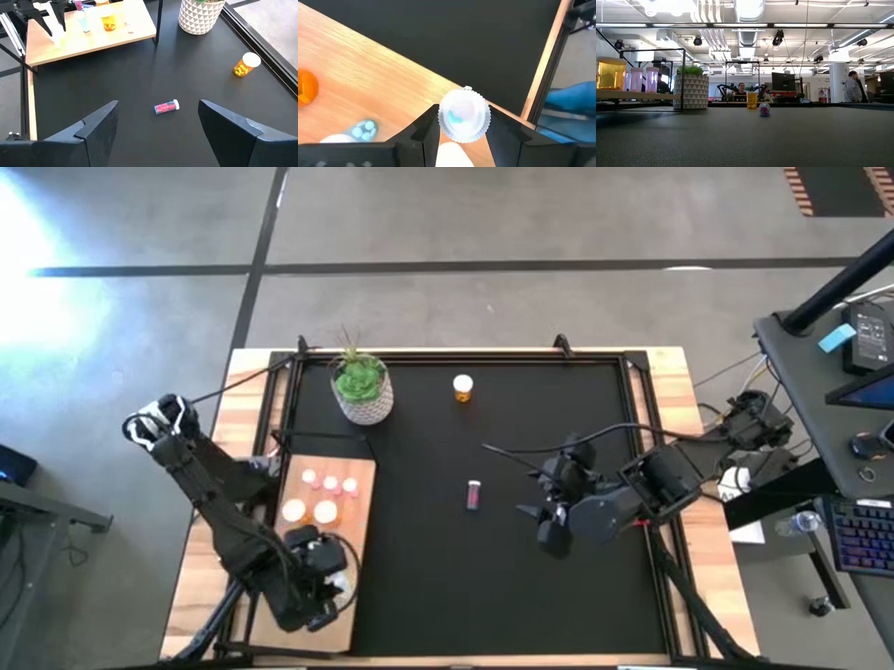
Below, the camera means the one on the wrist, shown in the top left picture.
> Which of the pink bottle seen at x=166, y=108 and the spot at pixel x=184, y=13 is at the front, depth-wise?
The pink bottle seen at x=166, y=108
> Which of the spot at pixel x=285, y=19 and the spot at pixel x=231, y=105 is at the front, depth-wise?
The spot at pixel x=231, y=105
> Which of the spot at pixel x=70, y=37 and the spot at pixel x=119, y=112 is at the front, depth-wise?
The spot at pixel x=119, y=112
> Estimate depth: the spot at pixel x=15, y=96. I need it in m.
0.43m
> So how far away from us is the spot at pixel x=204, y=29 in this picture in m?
0.51m
